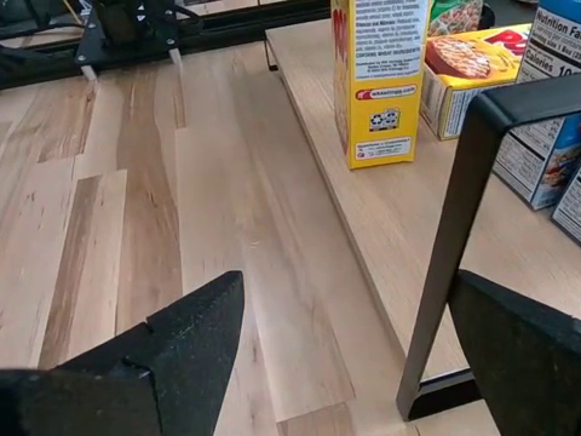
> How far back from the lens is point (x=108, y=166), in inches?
14.8 in
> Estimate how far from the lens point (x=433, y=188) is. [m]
0.246 m
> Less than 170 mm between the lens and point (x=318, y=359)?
no
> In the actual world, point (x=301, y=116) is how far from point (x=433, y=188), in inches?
4.9 in
